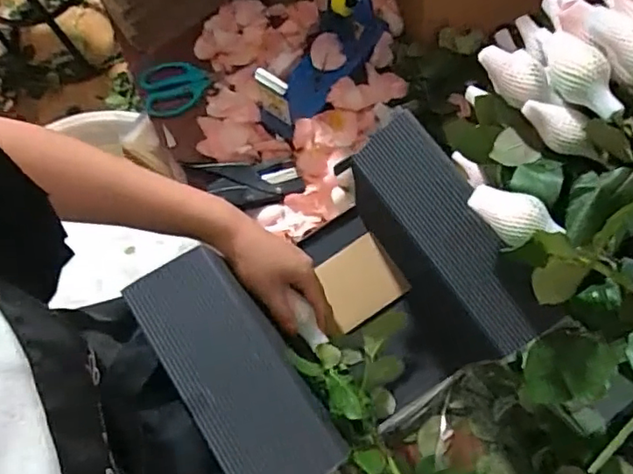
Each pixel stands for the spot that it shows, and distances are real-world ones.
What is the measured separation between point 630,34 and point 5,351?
15.31 inches

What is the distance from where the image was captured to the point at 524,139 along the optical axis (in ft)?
1.508

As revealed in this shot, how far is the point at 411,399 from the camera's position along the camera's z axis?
0.593 metres

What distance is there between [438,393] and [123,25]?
582mm

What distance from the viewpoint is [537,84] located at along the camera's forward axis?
17.07 inches

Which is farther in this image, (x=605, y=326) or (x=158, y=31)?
(x=158, y=31)

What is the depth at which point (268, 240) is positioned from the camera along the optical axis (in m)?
0.541

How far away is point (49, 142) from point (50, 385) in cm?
26.8

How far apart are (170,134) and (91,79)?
112.0 centimetres

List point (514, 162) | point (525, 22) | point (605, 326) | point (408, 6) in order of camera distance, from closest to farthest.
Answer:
point (605, 326)
point (514, 162)
point (525, 22)
point (408, 6)

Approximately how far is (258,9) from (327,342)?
1.468 feet

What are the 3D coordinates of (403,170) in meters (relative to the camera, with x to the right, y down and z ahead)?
(0.076, -0.059, 0.483)

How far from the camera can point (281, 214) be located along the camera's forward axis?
664 millimetres

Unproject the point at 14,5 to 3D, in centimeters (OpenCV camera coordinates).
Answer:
(-94.6, -72.8, 178.6)

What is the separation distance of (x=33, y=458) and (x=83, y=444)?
2.7cm

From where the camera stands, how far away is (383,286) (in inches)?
24.39

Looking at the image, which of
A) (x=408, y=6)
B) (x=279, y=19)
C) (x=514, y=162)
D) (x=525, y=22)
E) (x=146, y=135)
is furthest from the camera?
(x=146, y=135)

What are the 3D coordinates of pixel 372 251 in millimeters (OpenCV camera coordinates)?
(63, 16, 626)

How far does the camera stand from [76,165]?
0.470m

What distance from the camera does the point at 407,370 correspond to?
23.64 inches

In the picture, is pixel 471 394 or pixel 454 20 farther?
pixel 454 20

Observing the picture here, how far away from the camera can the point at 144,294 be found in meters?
0.468
